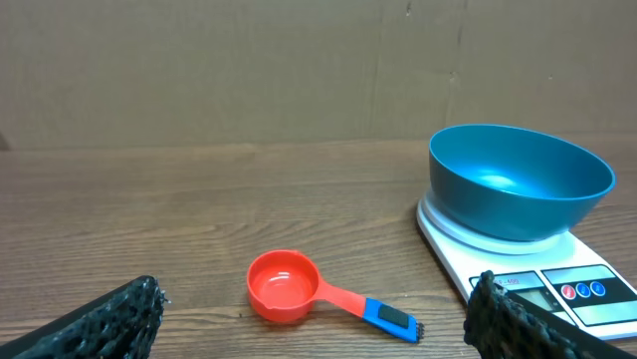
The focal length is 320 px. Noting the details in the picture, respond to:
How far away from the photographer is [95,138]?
0.574m

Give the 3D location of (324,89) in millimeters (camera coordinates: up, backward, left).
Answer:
(162, -576, -10)

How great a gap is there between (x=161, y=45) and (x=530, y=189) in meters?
0.569

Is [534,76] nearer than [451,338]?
No

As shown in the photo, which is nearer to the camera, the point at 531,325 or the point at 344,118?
the point at 531,325

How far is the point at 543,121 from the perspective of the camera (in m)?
0.649

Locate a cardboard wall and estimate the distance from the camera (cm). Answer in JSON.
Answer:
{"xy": [299, 70], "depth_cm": 55.6}

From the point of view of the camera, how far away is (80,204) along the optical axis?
431mm

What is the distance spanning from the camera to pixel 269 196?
1.472ft

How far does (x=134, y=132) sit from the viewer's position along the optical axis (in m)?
0.577

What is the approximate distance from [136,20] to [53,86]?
7.21 inches

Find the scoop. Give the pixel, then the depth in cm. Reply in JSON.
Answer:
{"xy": [289, 297], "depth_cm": 28.8}

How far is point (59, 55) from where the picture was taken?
505mm

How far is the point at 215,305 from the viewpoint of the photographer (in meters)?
0.294

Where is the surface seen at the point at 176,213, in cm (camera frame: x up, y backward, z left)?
(-4.3, -41.3, 18.3)

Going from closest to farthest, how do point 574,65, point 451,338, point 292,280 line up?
point 451,338 → point 292,280 → point 574,65

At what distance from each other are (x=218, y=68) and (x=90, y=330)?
53.6 centimetres

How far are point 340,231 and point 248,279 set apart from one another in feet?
0.460

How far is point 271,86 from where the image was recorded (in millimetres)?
564
